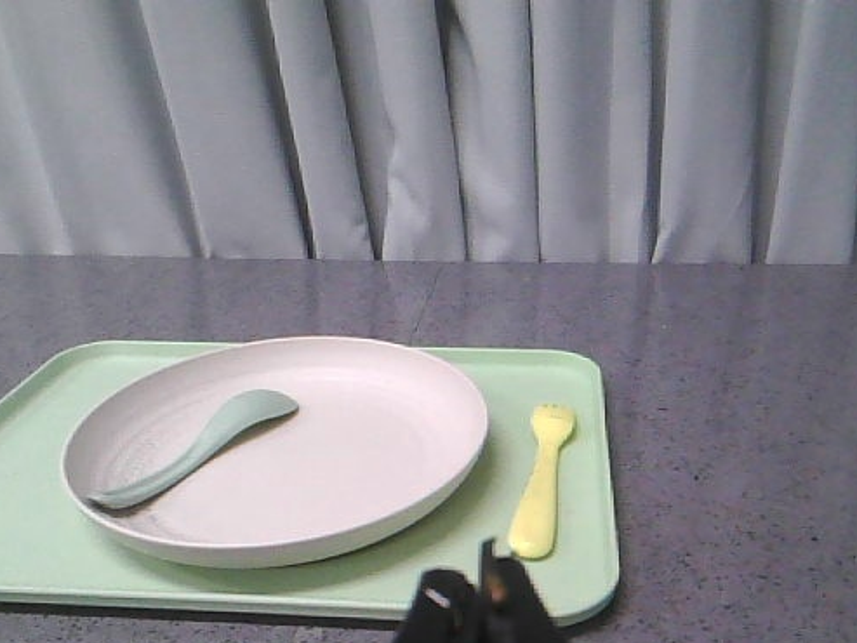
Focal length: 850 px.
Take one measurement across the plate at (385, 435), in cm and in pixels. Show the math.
Real span ≈ 21.7 cm
Edge pixels: (65, 483), (487, 422)
Apparent span = sqrt((487 - 65)^2 + (483 - 422)^2) = 426 px
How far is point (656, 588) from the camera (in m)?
0.392
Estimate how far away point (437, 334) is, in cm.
66.1
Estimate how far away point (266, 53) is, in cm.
75.8
